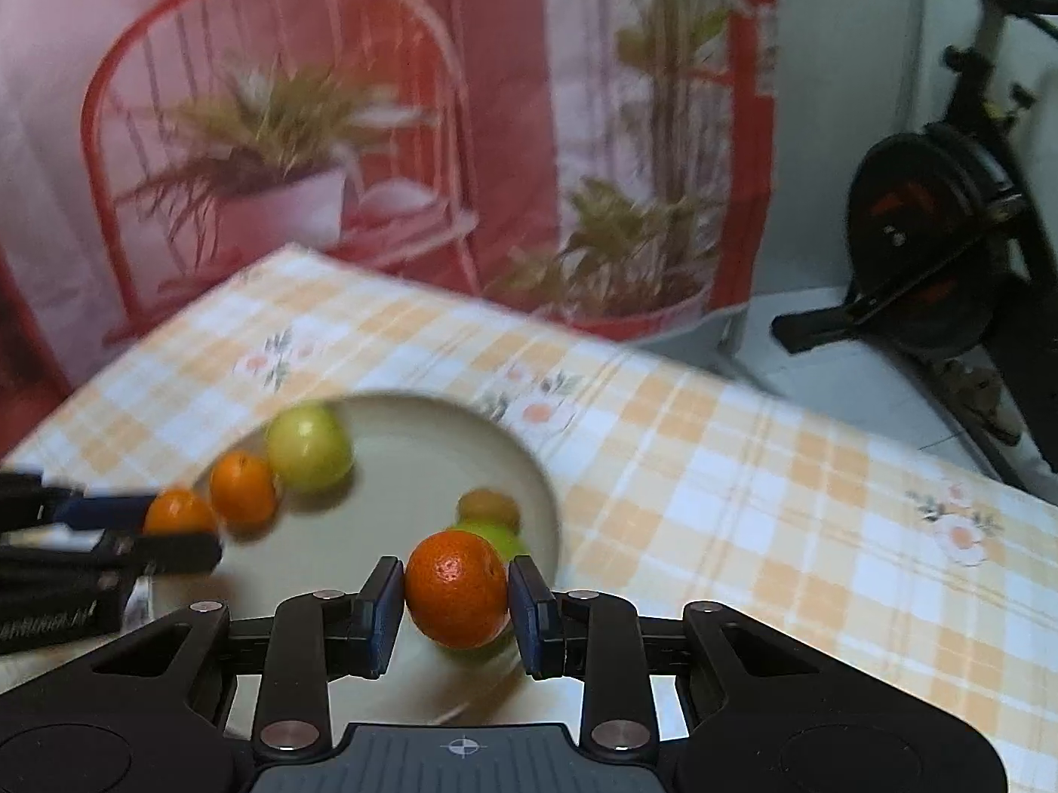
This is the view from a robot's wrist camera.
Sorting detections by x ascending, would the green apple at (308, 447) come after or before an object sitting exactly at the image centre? Before
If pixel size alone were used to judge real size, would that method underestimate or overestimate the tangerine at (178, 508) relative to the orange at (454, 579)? Underestimate
